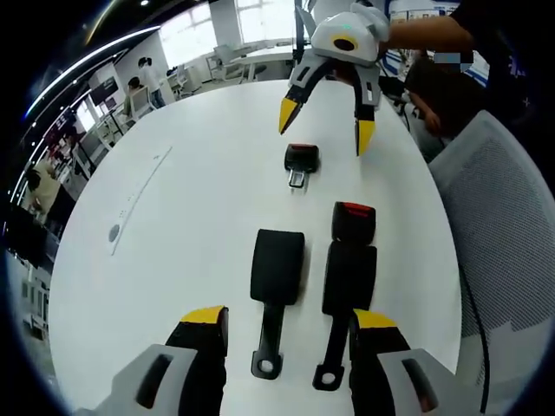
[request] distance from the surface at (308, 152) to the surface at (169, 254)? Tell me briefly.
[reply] The distance is about 10 inches.
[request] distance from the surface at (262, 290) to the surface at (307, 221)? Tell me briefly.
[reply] The distance is about 4 inches.
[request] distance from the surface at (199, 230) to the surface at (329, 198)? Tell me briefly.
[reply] The distance is about 7 inches.
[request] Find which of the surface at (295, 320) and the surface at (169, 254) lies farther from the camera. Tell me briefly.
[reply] My answer is the surface at (169, 254).
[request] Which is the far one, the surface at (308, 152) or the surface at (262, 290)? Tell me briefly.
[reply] The surface at (308, 152) is further.
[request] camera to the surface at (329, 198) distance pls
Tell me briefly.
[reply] The surface at (329, 198) sits about 10 inches away.
